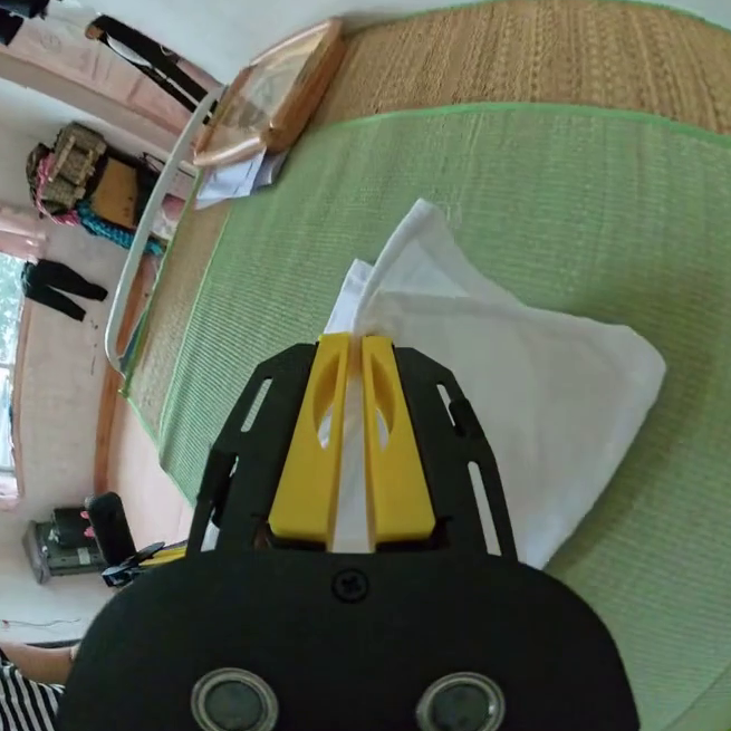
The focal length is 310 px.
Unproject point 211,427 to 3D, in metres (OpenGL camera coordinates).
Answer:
(-0.298, -0.125, -0.560)

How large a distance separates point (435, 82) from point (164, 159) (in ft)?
7.286

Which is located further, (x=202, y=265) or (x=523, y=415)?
(x=202, y=265)

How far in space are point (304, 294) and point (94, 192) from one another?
240.2cm

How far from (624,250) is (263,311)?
0.514 metres

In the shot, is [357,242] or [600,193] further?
[357,242]

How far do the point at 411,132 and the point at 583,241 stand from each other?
0.295 metres

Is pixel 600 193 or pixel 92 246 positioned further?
pixel 92 246

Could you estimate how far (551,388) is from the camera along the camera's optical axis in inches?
10.11

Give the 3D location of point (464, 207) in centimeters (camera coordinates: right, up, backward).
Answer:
(12.0, 18.6, -33.3)

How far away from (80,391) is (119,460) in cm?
89.0

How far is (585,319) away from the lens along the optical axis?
244mm

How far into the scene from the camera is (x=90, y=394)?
2.667 m

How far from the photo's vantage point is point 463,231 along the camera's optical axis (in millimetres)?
333

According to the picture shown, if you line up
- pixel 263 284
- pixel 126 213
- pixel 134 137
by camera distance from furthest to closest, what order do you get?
pixel 126 213, pixel 134 137, pixel 263 284

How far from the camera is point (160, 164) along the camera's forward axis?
1.676m

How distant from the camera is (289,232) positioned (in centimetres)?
50.1

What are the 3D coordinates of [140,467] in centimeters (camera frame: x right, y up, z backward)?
(-211.8, -100.1, -243.3)

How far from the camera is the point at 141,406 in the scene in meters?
0.756

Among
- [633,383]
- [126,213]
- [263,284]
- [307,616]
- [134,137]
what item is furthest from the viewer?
[126,213]

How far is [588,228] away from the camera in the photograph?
0.255m

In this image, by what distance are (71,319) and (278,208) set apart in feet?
10.577

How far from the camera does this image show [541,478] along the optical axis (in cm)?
25.3
